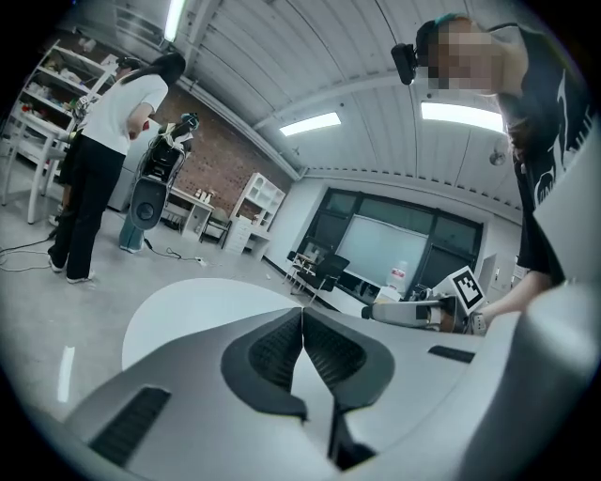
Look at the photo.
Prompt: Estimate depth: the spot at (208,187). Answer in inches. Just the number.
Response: 104.3

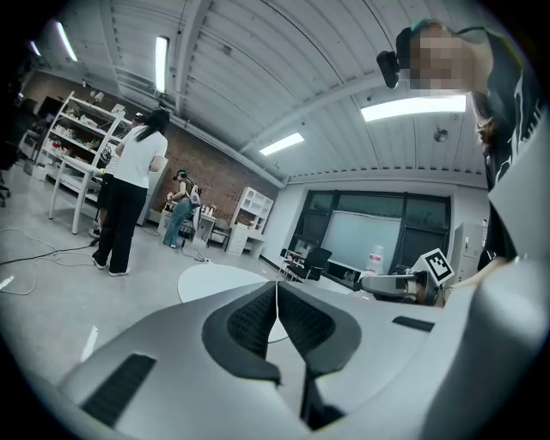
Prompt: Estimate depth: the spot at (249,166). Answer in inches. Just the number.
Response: 141.7

